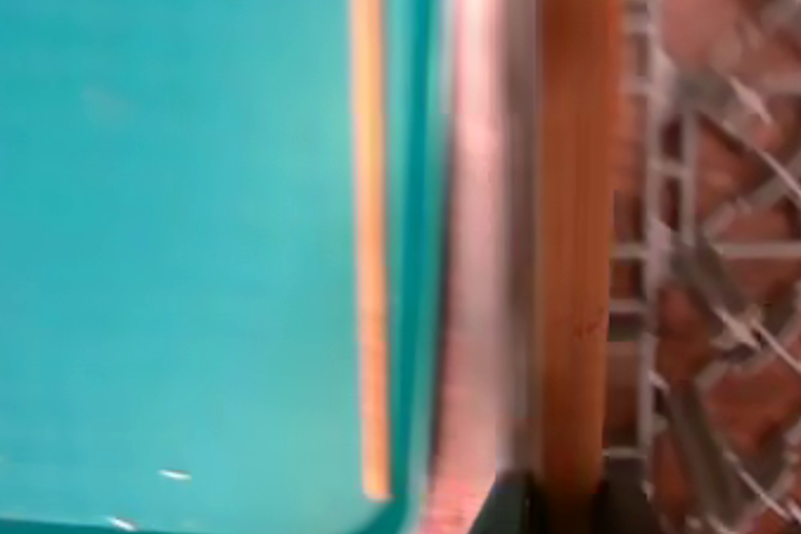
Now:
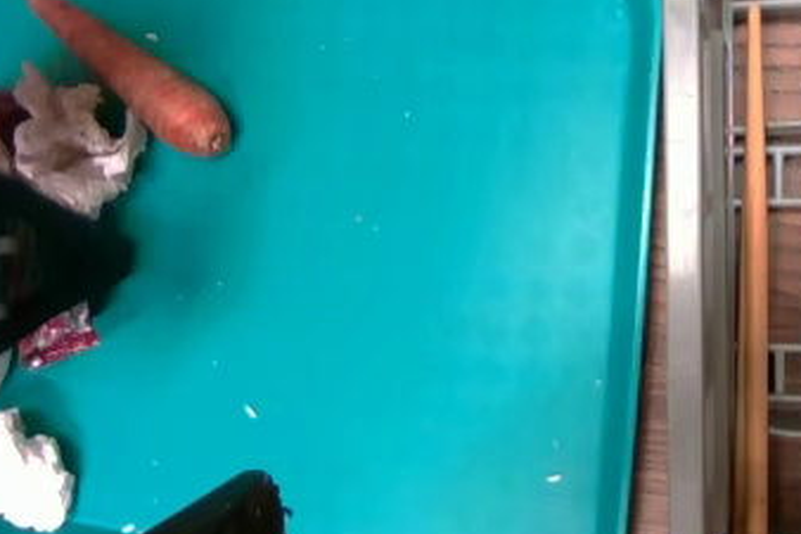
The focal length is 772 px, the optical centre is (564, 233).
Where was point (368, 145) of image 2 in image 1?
[74, 1]
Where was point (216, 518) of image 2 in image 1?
on the gripper
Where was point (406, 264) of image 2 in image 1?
[142, 157]
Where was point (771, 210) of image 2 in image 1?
hidden
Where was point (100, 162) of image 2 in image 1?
out of view
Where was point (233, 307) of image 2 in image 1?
out of view
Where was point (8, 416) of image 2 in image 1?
out of view
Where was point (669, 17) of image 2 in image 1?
out of view
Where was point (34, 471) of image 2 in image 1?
out of view
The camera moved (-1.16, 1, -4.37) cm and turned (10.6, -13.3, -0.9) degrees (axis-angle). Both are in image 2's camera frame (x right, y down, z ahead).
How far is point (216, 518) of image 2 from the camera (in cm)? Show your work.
In image 1: it moves with the camera, so can't triangulate
Estimated depth ≈ 7.9 cm
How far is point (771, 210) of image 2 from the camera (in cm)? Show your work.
In image 1: hidden, so can't triangulate
Estimated depth ≈ 28.8 cm
